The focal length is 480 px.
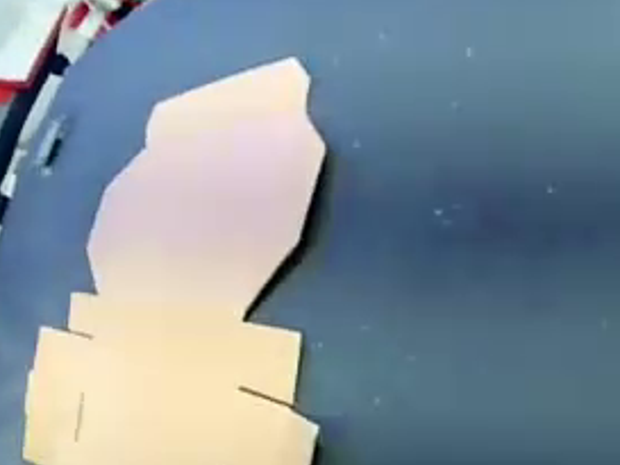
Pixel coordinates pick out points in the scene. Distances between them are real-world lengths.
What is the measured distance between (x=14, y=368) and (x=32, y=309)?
0.086 meters

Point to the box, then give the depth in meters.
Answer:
[182, 327], 0.302 meters

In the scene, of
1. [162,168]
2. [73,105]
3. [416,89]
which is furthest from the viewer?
[73,105]

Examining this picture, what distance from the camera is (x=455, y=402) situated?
0.590ft

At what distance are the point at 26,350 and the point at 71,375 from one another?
159 mm

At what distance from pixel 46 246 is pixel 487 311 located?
53.4 cm

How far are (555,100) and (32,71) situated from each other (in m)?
1.408

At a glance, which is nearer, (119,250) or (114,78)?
(119,250)

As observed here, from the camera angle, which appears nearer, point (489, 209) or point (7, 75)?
point (489, 209)

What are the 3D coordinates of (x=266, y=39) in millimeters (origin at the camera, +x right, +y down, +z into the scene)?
(-36, -160, 367)

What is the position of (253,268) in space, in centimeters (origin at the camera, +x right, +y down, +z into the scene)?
(-3.3, 2.1, 27.6)

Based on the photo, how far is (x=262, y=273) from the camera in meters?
0.270

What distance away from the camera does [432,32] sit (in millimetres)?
262

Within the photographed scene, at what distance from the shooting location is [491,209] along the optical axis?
20.2 centimetres

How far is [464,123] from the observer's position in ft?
0.744

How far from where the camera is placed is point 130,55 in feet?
1.879

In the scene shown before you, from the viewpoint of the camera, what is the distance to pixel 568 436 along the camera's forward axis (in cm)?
14.7

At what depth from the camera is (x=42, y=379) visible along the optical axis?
39.6 cm
